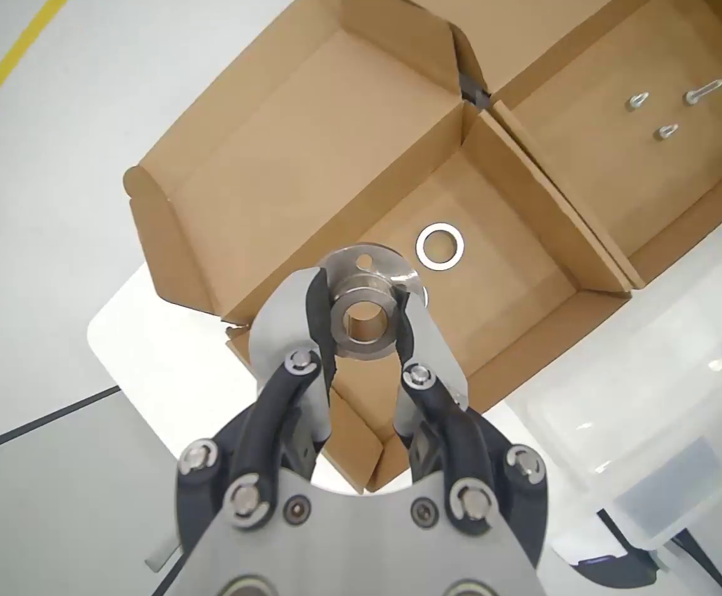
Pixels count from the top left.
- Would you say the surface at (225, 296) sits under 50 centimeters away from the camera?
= Yes
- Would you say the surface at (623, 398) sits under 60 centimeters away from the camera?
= Yes
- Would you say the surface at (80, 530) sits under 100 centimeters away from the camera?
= Yes
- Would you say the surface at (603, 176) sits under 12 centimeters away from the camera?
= No
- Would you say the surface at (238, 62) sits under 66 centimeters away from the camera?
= Yes
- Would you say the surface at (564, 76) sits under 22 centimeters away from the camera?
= No
